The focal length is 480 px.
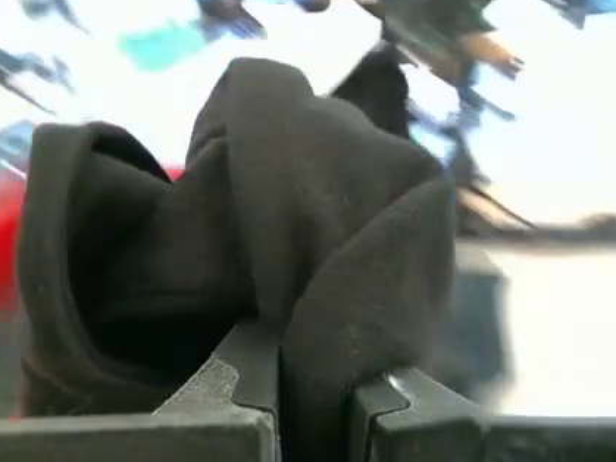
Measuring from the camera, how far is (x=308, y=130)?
0.347ft

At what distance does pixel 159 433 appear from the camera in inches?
1.33

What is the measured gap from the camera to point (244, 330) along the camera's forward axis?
86 millimetres

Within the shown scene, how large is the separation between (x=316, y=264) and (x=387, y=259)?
0.046ft

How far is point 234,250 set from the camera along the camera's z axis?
0.109 metres

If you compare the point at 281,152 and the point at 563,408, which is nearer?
the point at 281,152

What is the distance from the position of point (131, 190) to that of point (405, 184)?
0.222ft

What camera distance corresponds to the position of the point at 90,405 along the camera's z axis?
10.7cm

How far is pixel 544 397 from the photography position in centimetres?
53.3

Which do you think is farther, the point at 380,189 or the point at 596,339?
the point at 596,339

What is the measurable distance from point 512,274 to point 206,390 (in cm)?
71.6

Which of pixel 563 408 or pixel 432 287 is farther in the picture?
pixel 563 408

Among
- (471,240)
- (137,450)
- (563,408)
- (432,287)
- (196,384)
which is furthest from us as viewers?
(471,240)

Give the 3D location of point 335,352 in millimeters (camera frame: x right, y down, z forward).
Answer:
(4, 20, 78)

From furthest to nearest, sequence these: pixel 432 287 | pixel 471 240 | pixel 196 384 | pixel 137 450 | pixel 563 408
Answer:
pixel 471 240 > pixel 563 408 > pixel 432 287 > pixel 196 384 > pixel 137 450

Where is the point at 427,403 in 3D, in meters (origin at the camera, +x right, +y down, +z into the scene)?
(0.015, 0.022, 0.063)

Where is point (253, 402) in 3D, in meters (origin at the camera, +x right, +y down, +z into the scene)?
(-0.007, 0.022, 0.060)

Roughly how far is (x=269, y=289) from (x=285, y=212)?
0.052 feet

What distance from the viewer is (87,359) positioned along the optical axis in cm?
10.4

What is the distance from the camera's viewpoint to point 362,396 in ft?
0.216

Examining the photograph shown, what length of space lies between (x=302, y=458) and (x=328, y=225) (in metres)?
0.043

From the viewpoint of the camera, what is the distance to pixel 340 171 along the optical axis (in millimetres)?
103

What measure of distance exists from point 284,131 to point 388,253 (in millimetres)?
36
